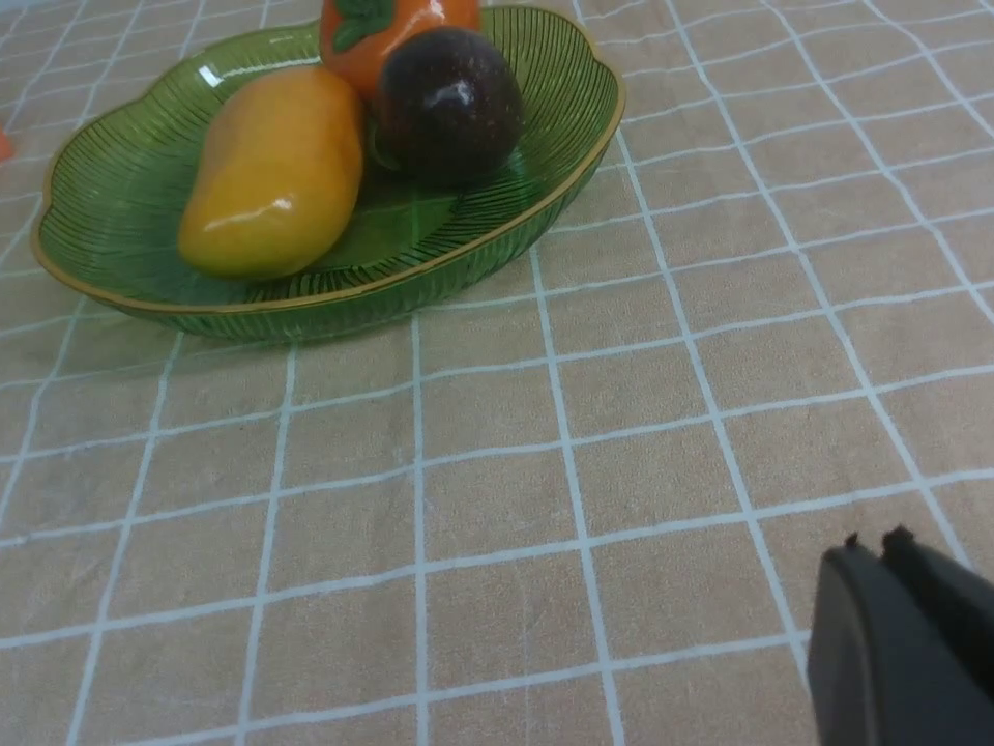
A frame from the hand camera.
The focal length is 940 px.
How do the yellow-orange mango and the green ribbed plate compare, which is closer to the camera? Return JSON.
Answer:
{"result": "yellow-orange mango"}
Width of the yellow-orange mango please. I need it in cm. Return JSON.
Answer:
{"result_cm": 6.5}
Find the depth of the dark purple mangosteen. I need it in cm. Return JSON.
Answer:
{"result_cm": 37.7}
